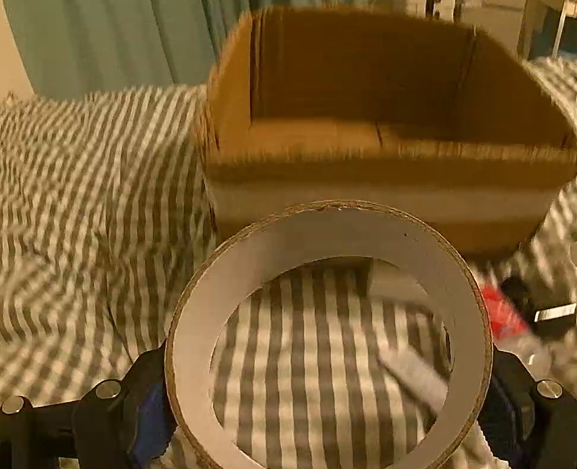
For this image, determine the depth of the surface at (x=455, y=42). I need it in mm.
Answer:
Approx. 322 mm
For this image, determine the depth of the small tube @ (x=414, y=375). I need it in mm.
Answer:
Approx. 237 mm
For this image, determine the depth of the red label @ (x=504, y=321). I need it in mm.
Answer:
Approx. 216 mm
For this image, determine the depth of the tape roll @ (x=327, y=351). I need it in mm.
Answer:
Approx. 261 mm
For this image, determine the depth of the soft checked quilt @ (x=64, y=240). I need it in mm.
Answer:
Approx. 368 mm
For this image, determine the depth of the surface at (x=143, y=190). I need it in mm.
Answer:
Approx. 404 mm
